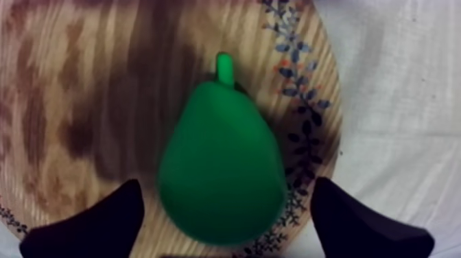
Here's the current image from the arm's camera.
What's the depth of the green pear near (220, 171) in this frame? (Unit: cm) 10.8 centimeters
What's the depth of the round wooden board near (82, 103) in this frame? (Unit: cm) 14.2 centimeters
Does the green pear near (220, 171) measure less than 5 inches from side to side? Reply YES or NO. YES
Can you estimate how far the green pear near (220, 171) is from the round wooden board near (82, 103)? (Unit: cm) 10.0 centimeters
